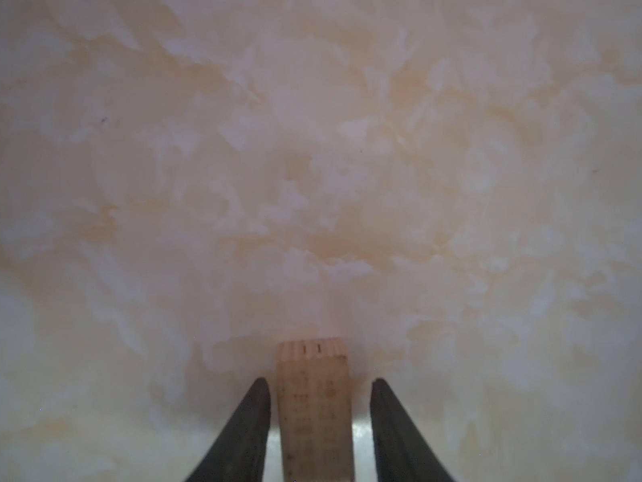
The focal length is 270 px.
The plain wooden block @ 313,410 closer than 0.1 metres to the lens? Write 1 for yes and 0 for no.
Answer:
1
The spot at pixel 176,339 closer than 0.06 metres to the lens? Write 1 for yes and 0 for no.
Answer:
0
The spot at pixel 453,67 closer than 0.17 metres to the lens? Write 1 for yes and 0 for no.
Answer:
1
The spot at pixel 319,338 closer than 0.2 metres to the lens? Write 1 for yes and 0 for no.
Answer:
1
